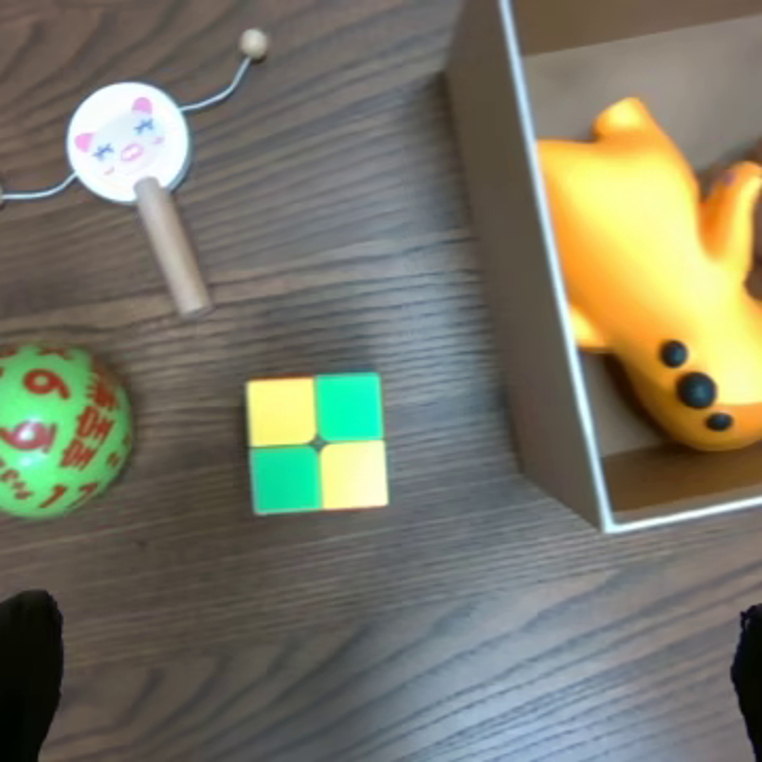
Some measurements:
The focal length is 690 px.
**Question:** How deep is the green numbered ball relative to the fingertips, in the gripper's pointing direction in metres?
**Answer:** About 0.131 m, forward only.

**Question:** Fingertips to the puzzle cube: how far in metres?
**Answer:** approx 0.161 m

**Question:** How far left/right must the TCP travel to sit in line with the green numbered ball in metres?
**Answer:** Approximately 0.125 m left.

